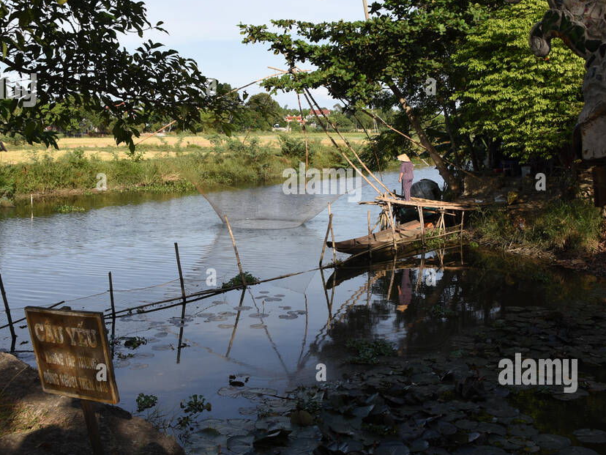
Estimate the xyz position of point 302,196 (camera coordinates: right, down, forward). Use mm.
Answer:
(-4, -790, 17325)

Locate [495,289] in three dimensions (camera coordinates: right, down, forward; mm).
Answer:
(4521, 1443, 15841)

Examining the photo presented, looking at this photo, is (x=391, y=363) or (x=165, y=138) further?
(x=165, y=138)

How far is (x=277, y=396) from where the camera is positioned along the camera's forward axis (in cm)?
909

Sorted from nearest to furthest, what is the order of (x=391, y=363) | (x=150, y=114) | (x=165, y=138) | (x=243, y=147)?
(x=150, y=114), (x=391, y=363), (x=243, y=147), (x=165, y=138)

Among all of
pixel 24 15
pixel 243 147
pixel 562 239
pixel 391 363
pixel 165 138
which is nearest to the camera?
pixel 24 15

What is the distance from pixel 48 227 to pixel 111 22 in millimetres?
19902

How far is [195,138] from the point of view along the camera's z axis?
72020mm

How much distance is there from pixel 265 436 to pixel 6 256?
1440cm

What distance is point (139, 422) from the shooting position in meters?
6.11

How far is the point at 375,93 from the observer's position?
78.1 feet

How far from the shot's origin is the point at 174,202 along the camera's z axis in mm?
33143

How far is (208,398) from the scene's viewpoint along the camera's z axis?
909 centimetres

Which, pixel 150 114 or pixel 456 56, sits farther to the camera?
pixel 456 56

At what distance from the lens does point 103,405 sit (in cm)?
635

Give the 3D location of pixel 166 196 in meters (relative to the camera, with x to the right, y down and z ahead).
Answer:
(-7.06, -1.60, 35.29)

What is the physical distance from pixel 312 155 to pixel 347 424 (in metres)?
35.8

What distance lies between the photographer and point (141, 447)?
18.2 ft

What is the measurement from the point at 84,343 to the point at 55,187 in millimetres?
31522

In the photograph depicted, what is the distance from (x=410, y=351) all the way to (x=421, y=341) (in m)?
0.64

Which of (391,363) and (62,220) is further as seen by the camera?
(62,220)

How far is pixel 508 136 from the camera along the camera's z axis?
64.9ft

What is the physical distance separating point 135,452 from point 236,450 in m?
1.94
